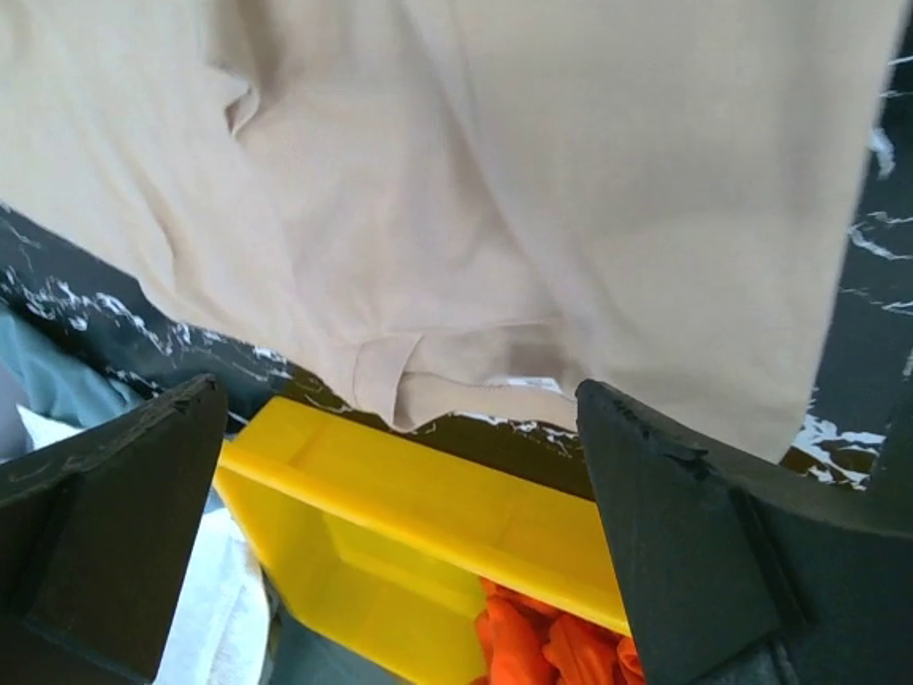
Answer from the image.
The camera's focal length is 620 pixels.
How far should I advance the hand so its fingertips are level with the beige cloth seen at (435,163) (centimetres)? Roughly is fine. Answer in a sentence. -> Along the tool axis, the beige cloth sits beyond the tool tip by 10 cm.
How far is the yellow bin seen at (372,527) beyond where the jaws currently end, along the gripper axis (centimetres)? Roughly is fine. Answer in a sentence. -> Counting only the direction the gripper points, the yellow bin is ahead of the jaw tips by 4 cm.
distance left right from fingers to the beige cloth (centimetres)? Roughly is fine. Answer in a sentence. -> Centering the tool tip on the beige cloth calls for a sideways translation of 1 cm right.
left or right of the jaws: the yellow bin
Answer in a sentence. -> In this image, the yellow bin sits on the gripper's left.
